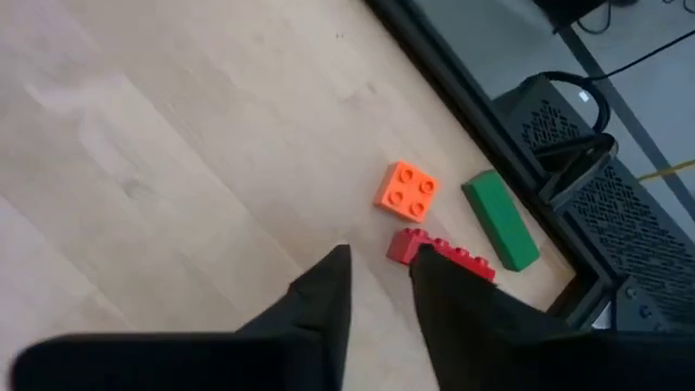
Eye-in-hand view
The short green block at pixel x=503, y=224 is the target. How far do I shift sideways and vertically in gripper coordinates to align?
right by 0.101 m and down by 0.050 m
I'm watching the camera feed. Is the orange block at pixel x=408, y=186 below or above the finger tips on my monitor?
above
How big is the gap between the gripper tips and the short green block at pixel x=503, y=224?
0.175 m
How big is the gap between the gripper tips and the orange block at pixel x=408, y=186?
0.129 m
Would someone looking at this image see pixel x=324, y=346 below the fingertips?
yes
